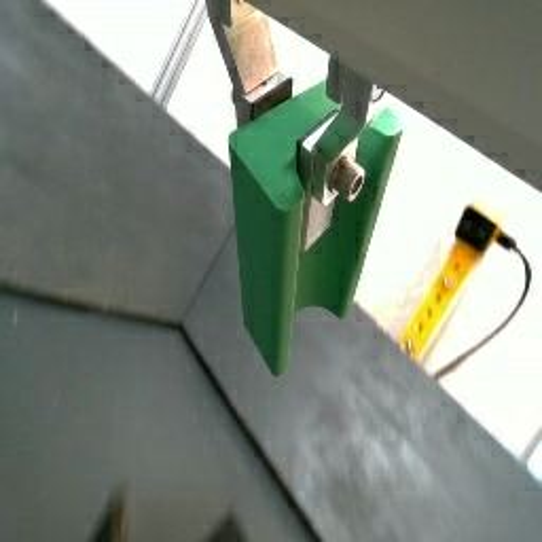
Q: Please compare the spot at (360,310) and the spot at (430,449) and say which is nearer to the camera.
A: the spot at (430,449)
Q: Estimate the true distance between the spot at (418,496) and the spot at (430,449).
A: 4.3 cm
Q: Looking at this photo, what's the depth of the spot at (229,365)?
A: 38.4 cm
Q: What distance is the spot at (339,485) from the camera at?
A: 31.4 cm
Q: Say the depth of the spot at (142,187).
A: 38.3 cm
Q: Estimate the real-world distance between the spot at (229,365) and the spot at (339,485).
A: 15.1 cm
